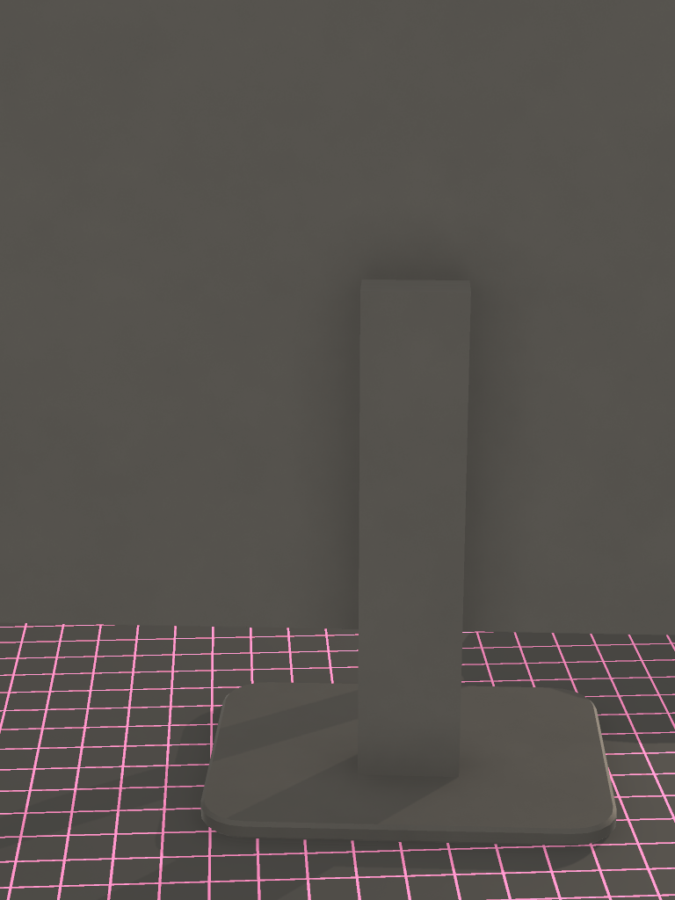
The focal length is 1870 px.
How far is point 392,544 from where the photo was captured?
0.97 meters

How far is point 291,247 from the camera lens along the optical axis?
95.4 cm

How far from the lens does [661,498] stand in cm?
98.9

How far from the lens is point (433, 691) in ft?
3.28

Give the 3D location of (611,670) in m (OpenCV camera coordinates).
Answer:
(0.171, 0.137, 1.168)

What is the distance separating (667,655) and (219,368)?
0.39m

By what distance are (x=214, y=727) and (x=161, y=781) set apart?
7.0 centimetres

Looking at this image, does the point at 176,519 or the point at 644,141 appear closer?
the point at 644,141

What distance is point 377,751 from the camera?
3.325 ft

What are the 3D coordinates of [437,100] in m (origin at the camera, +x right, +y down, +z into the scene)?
(0.049, -0.173, 0.928)

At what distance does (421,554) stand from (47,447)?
0.21 m

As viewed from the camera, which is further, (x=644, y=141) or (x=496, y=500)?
(x=496, y=500)

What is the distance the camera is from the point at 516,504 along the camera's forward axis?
99.3 centimetres

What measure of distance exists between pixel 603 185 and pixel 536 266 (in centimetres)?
5.3

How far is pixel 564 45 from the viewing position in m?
0.92

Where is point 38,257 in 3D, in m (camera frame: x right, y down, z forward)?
(-0.154, -0.099, 0.961)

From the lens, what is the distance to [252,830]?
97.0cm

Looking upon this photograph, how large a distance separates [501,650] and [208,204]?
392 millimetres

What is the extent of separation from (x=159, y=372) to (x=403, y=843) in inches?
10.85

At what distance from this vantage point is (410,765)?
39.97 inches
